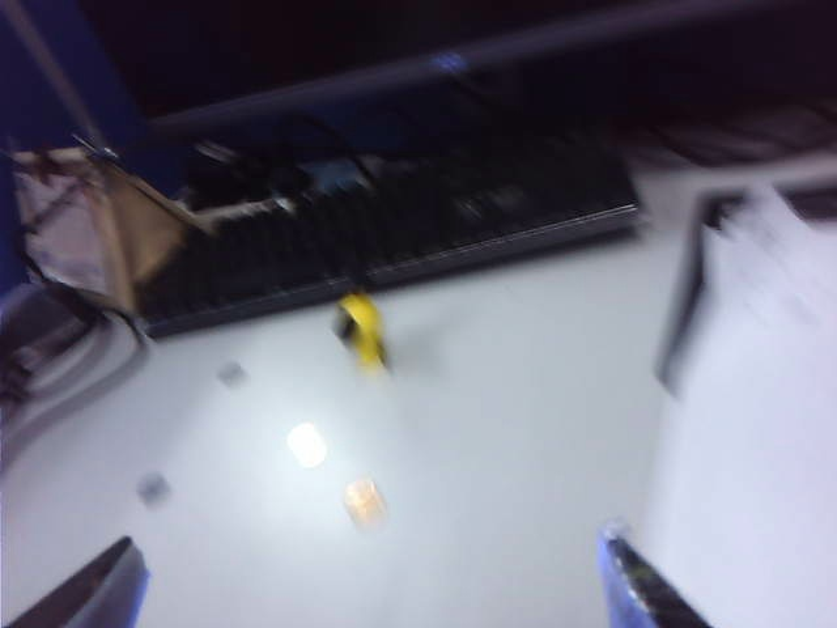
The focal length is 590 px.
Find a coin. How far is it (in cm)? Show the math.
Location: (365, 503)
Edges: (347, 510), (381, 493)
Apparent size = sqrt((381 - 347)^2 + (510 - 493)^2) = 38 px
Real size: about 2.1 cm
Distance from the camera = focal length * real size / apparent size = 590 * 2.1 / 38 = 32.6 cm
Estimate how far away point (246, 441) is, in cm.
39.6
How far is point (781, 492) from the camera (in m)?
0.266
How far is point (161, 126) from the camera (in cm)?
55.4
